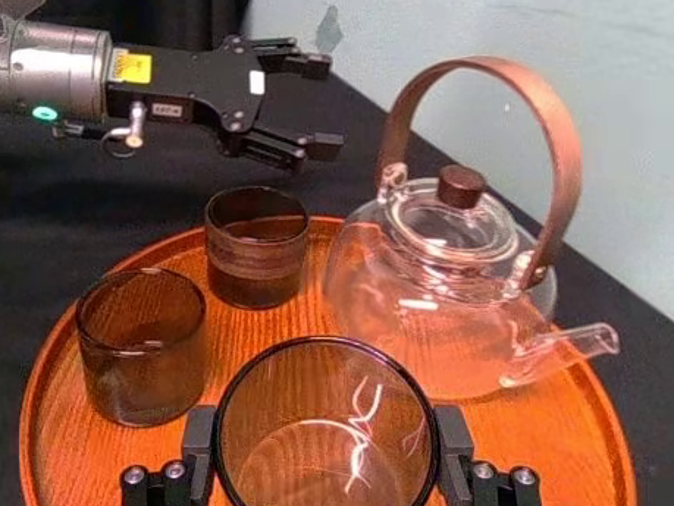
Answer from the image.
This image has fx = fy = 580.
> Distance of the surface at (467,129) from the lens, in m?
Estimated at 0.622 m.
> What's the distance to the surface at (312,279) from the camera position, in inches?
The camera is 17.0 in from the surface at (312,279).
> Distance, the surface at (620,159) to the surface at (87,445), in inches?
I get 17.2 in.
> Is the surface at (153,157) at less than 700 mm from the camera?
yes
